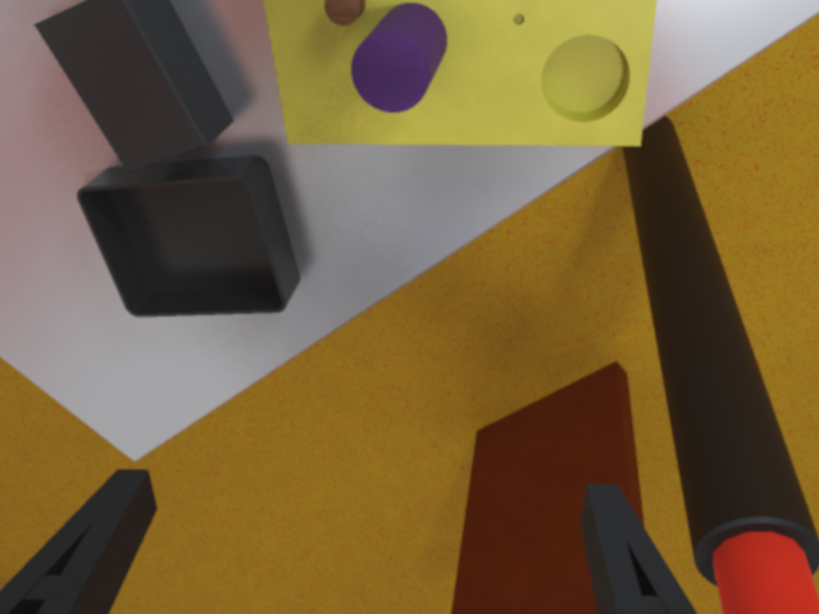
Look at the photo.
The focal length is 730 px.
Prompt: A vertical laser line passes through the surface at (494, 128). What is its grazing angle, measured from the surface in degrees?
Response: 90

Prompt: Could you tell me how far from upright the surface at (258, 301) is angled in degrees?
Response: 0

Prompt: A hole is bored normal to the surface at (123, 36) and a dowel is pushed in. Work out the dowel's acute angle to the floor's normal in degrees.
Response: 0

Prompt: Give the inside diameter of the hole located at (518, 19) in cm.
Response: 0.5

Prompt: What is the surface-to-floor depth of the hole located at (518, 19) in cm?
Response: 0.4

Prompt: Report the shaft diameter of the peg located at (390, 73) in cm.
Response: 3.5

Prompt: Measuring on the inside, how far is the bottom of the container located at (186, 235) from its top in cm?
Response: 2.8

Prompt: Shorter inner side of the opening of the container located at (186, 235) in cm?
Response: 8.9

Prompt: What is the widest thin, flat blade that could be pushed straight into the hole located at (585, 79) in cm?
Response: 4.3

